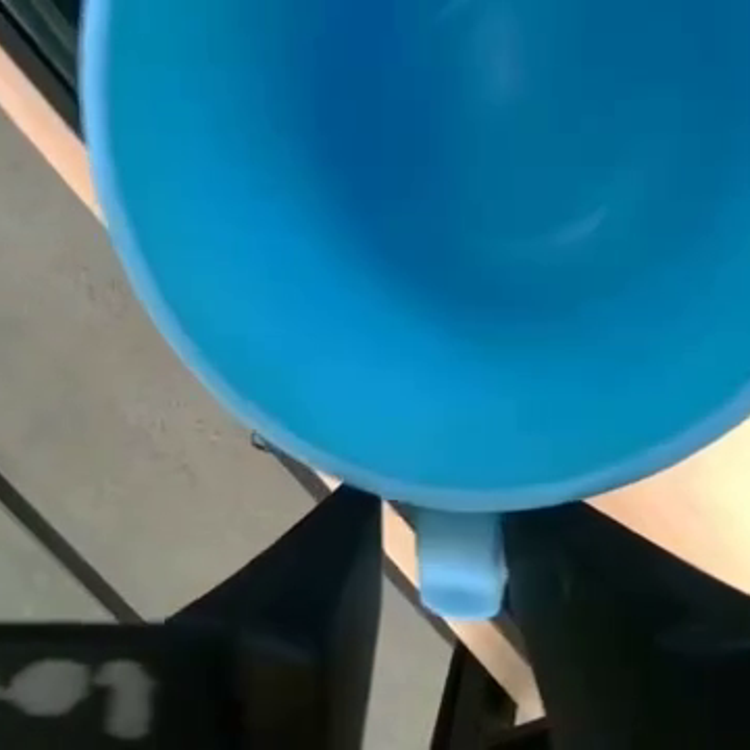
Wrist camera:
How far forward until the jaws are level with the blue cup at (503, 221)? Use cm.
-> 2.5 centimeters
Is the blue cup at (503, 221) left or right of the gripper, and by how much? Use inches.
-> 0.4 inches to the right
